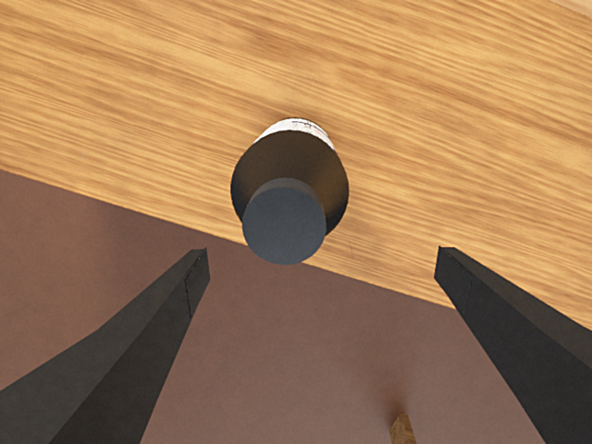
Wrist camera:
**Question:** I'd like the distance from the camera to the bottle @ (286,202).
**Answer:** 11.1 centimeters

**Question:** I'd like the distance from the camera to the point at (17,362).
**Answer:** 122.0 centimeters

**Question:** I'd like the distance from the camera to the point at (566,239).
**Answer:** 25.6 centimeters

**Question:** I'd like the distance from the camera to the point at (243,202).
**Answer:** 13.7 centimeters

**Question:** I'd like the distance from the camera to the point at (110,48).
**Answer:** 21.5 centimeters

**Question:** I'd like the distance from the camera to the point at (177,26).
**Answer:** 20.9 centimeters

